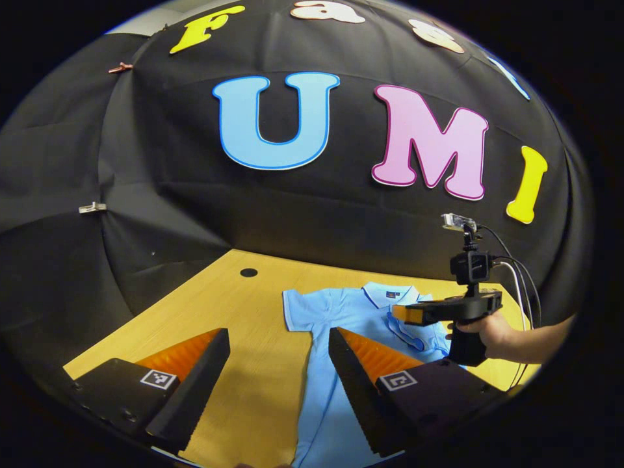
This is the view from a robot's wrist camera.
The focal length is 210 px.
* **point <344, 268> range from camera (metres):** 0.639
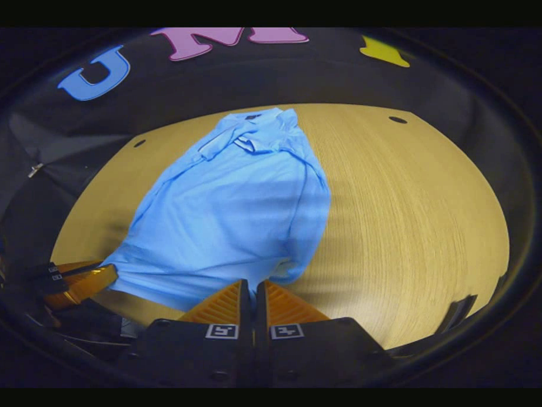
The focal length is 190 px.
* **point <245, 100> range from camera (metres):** 0.601
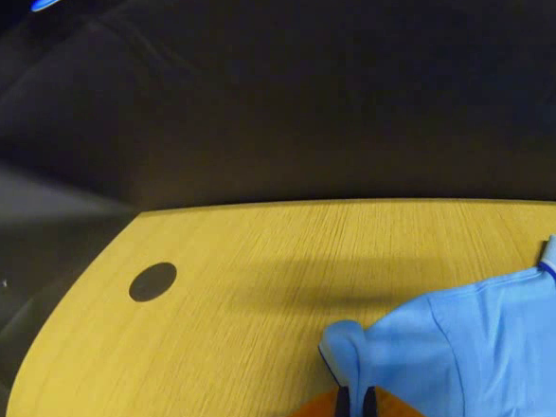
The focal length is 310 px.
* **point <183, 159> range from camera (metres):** 0.275
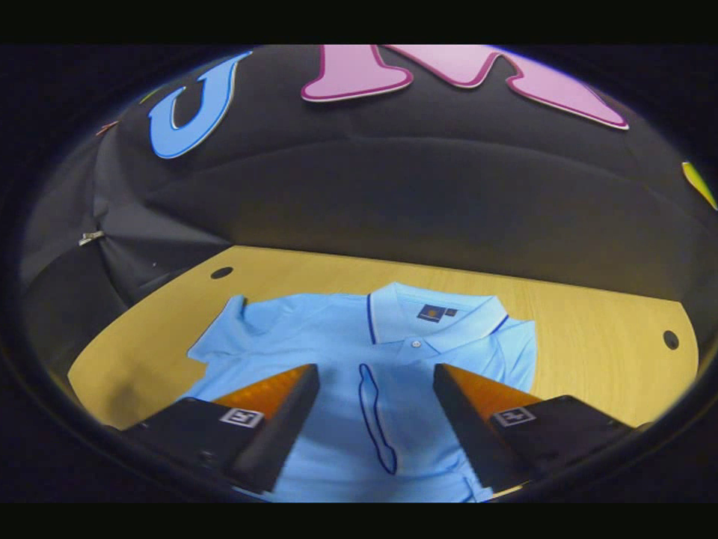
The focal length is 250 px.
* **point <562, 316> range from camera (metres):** 0.230
